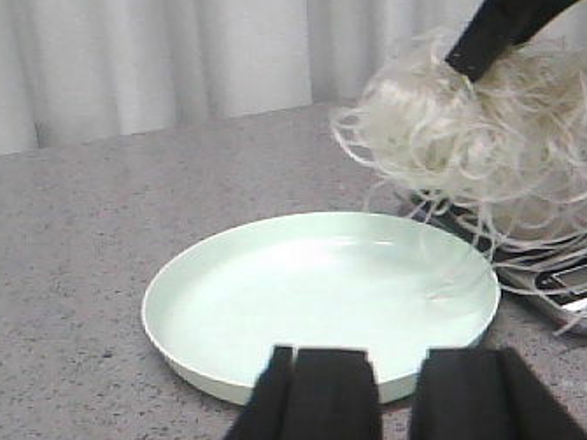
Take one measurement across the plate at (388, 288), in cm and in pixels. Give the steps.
Physical size ≈ 18.2 cm
Opposite edges: (142, 309), (496, 305)
Apparent size = √((496 − 142)² + (309 − 305)²) = 354 px
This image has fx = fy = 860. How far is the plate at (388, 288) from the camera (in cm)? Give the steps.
Depth = focal length × physical size ÷ apparent size = 860 × 18.2 ÷ 354 = 44.2 cm
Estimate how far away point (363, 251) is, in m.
0.521
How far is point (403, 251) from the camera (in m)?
0.517
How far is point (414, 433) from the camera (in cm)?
10.2
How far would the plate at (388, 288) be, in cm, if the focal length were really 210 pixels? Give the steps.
Depth = focal length × physical size ÷ apparent size = 210 × 18.2 ÷ 354 = 10.8 cm
